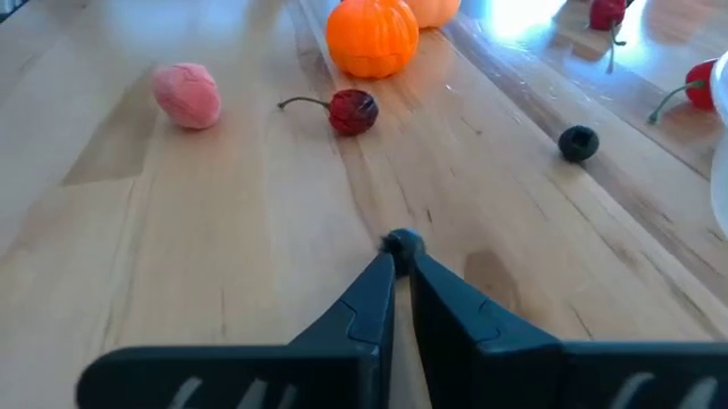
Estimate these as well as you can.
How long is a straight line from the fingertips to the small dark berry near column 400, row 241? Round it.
0.01 metres

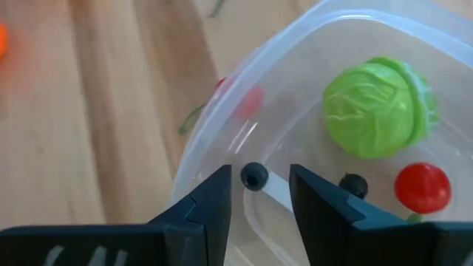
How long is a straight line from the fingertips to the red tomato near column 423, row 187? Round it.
0.09 metres

